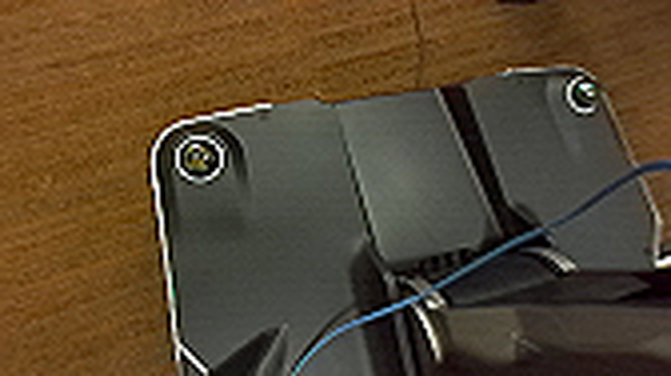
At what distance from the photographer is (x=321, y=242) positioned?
0.429m

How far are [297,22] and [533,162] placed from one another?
46.8cm

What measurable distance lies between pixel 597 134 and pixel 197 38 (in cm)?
64.7

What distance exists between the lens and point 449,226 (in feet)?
1.602

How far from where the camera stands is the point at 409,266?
1.497ft

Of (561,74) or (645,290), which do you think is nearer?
(645,290)

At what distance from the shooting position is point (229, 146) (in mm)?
446

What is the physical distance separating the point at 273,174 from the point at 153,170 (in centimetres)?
13.9

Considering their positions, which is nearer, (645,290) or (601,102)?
(645,290)

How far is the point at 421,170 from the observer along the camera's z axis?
1.668 ft

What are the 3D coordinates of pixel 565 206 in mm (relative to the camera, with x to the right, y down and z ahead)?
(320, 25, 504)

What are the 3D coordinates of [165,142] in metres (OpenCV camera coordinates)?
(-0.205, -0.056, 0.437)

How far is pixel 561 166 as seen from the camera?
1.703ft

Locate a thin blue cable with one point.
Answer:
(517, 242)

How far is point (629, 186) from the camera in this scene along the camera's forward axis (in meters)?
0.527

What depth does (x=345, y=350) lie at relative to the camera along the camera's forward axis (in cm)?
39.8

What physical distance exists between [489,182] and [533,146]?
0.289 feet

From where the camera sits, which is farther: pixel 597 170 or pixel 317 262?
pixel 597 170
